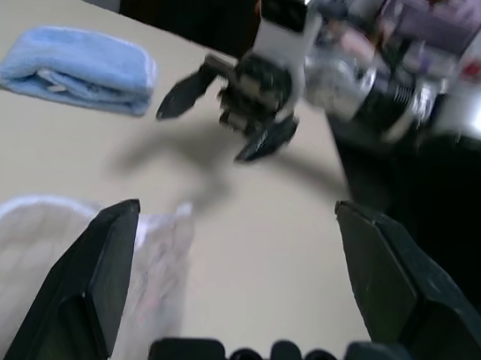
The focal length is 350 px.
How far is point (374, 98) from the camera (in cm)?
32.8
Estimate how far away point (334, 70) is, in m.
0.326
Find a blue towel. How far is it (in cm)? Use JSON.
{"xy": [64, 65], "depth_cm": 38.6}
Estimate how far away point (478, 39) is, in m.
0.919
